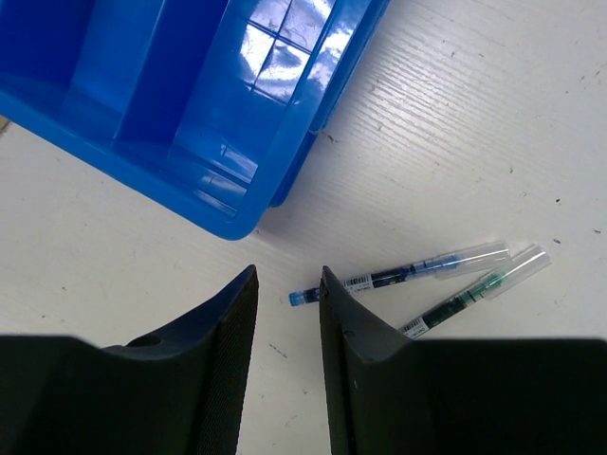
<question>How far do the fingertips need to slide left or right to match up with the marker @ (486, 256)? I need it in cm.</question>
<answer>11.9 cm to the right</answer>
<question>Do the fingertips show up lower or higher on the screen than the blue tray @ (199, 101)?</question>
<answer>lower</answer>
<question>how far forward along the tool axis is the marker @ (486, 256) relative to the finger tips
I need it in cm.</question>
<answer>approximately 5.3 cm</answer>
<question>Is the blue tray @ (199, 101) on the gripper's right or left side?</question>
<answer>left</answer>
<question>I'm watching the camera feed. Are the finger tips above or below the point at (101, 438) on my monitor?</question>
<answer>above</answer>
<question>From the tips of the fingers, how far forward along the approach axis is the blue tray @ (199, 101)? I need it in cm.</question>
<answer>approximately 13.4 cm</answer>
